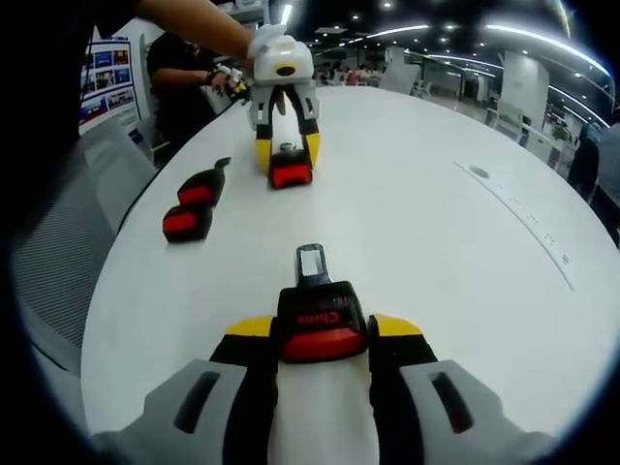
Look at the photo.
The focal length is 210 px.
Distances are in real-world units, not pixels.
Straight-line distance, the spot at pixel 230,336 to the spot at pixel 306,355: 43 mm.
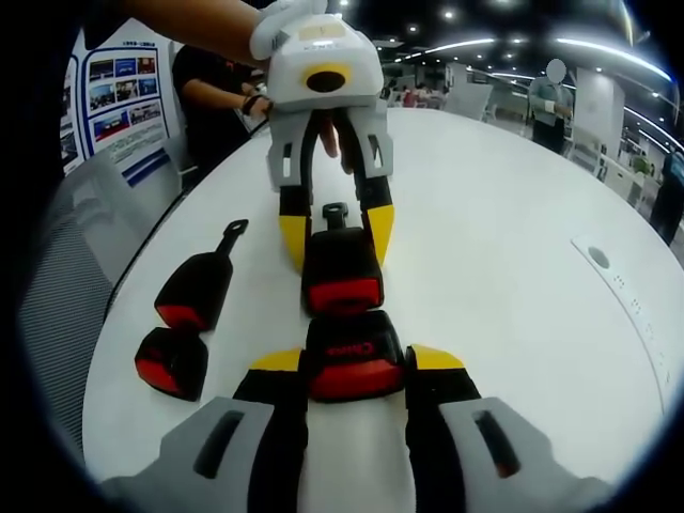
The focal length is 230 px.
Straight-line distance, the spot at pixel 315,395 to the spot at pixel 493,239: 222 mm.
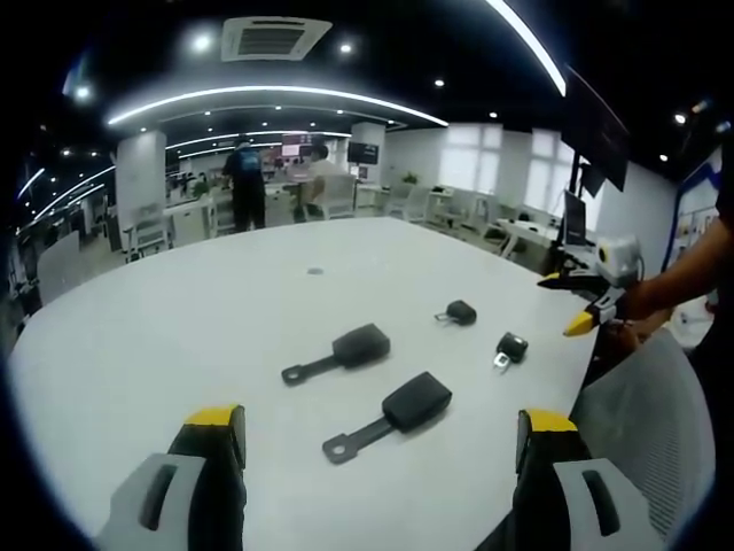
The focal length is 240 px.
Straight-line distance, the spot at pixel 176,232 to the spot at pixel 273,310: 2678 mm.
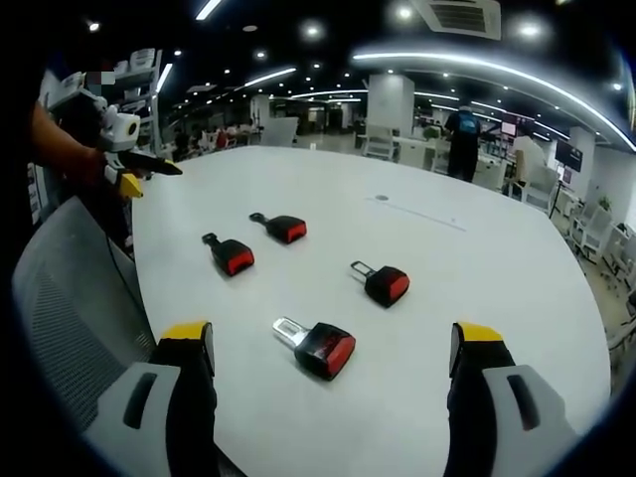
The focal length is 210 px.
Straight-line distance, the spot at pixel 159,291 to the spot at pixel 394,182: 862 mm.
